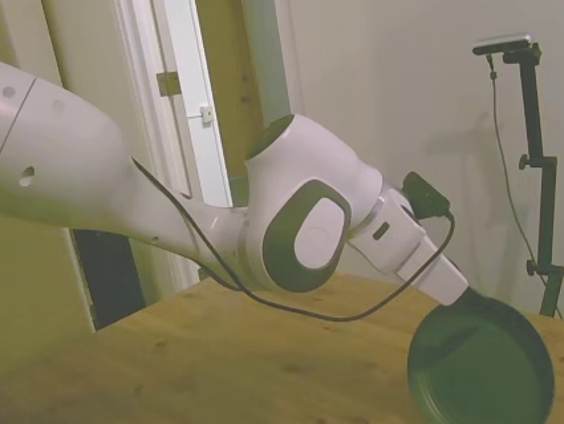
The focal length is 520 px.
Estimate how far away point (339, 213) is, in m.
0.515
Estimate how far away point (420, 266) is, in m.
0.539
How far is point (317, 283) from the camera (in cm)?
50.7
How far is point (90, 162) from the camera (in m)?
0.396
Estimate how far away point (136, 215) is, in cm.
51.3
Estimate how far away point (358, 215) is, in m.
0.554
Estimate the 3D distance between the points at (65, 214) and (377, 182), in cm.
30.2
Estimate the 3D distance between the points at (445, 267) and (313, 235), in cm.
14.5
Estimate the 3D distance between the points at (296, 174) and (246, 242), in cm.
8.2
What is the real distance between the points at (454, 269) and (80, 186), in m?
0.359
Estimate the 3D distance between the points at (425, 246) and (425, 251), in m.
0.005
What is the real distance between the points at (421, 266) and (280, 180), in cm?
16.9
